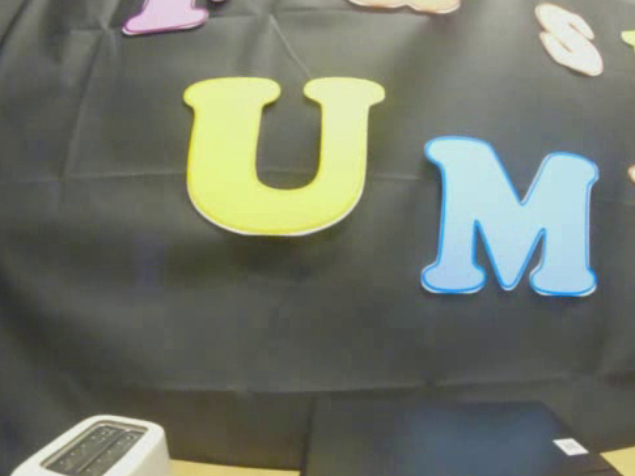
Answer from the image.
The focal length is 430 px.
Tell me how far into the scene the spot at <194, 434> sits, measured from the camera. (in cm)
The spot at <194, 434> sits about 64.8 centimetres away.
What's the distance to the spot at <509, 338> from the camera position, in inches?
26.6 inches or so.
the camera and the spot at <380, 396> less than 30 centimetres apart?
No.
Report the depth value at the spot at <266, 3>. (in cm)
About 71.6 centimetres.
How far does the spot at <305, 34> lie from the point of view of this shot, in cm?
Estimated at 71.0 centimetres.
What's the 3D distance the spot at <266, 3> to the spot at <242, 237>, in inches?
About 21.4 inches, straight-line.
